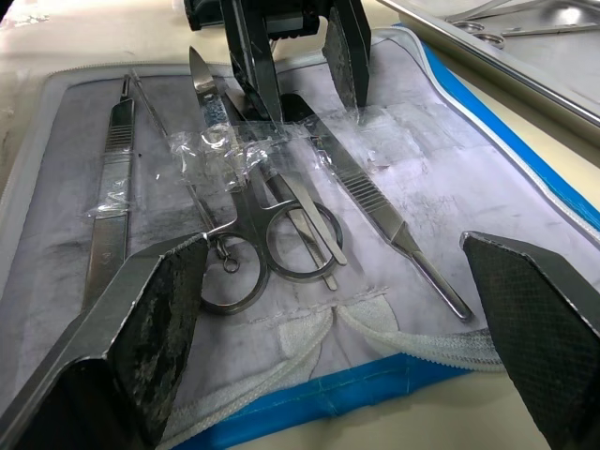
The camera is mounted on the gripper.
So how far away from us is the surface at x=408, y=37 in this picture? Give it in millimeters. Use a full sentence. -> The range from the camera to the surface at x=408, y=37 is 179 millimetres.
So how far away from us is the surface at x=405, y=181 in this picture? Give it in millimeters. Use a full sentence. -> The range from the camera to the surface at x=405, y=181 is 122 millimetres.
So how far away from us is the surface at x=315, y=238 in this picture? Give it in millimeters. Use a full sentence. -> The range from the camera to the surface at x=315, y=238 is 106 millimetres.
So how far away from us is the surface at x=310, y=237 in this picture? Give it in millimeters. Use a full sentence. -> The range from the camera to the surface at x=310, y=237 is 106 millimetres.
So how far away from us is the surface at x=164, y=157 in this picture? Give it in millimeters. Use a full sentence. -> The range from the camera to the surface at x=164, y=157 is 122 millimetres.
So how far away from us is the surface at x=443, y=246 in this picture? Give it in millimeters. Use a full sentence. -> The range from the camera to the surface at x=443, y=246 is 106 millimetres.
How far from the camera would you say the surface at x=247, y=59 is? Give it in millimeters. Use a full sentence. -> From the look of it, the surface at x=247, y=59 is 138 millimetres from the camera.
